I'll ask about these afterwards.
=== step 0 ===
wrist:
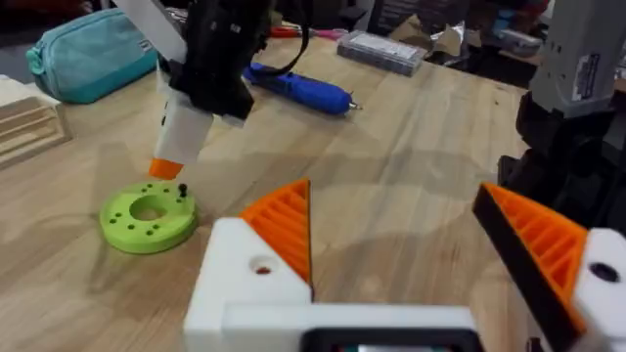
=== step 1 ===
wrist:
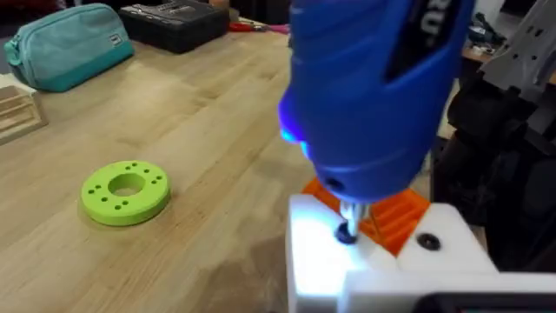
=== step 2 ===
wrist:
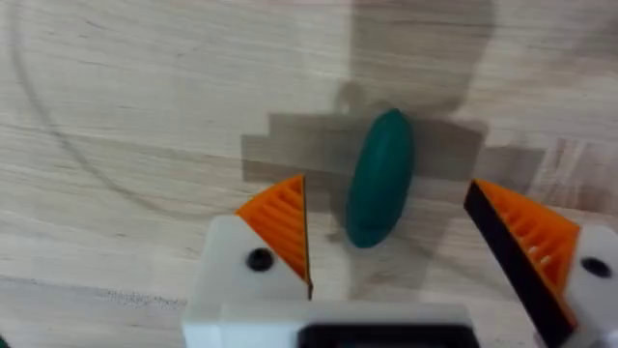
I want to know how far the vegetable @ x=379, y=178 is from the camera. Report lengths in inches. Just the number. 7.4
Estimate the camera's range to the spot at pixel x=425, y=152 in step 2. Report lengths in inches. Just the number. 8.4
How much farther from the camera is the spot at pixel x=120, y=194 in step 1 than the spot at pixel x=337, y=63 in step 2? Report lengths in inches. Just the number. 6.8
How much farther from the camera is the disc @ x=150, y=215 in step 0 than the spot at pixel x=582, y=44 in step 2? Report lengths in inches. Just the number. 7.5
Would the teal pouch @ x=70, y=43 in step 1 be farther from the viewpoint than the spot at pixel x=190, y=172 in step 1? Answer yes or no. Yes.
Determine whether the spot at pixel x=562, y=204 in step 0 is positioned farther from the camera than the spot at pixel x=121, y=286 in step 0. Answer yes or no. Yes.
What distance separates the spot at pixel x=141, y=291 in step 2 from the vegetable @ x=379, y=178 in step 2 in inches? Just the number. 8.6
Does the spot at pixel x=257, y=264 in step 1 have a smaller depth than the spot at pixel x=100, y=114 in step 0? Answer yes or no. Yes.
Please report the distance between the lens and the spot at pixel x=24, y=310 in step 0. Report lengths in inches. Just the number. 10.9
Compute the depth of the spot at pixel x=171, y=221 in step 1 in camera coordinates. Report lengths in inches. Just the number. 13.5
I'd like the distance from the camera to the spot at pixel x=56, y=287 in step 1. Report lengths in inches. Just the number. 10.6
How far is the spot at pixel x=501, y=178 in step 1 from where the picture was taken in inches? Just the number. 16.4
